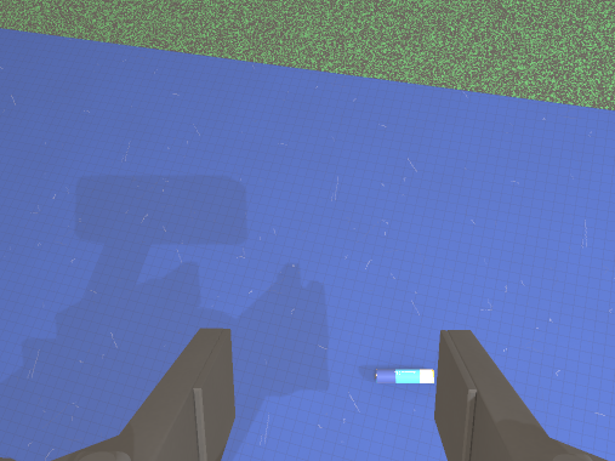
how far is the battery in front of gripper along the direction its pointing
I need it in millimetres. Leave out the unit.
=> 255
Estimate depth: the point at [87, 444]. I need it in millimetres. Leave out the unit.
=> 422
What's the fingertip-to-target distance if the target is the point at [217, 214] (millimetres)? Leave out the unit.
=> 387
In gripper terms, how much left/right and up/down until the tool tip points at the battery (millimetres)?
=> 52 right, then 139 down
Vertical offset of the point at [87, 444] w.r.t. gripper axis, gripper frame. I need it in millimetres.
=> 202 down
